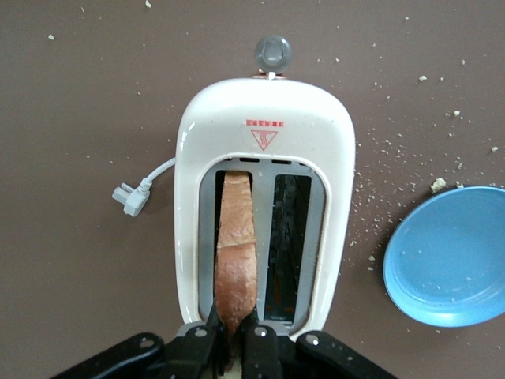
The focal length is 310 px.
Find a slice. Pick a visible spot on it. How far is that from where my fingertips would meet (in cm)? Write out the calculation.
Where the fingertips would meet: at (235, 308), depth: about 16.4 cm
Slice: at (235, 257), depth: about 16.4 cm
Forward = object depth - fingertip depth = 16.4 - 16.4 = 0.0 cm
Right of the fingertips: about 0.0 cm
Down from the fingertips: about -2.7 cm
Distance = sqrt(forward^2 + right^2 + down^2) = sqrt(0.0^2 + 0.0^2 + (-2.7)^2) = 2.7 cm
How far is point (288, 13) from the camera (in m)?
0.317
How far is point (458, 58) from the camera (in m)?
0.327
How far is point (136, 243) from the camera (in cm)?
40.3
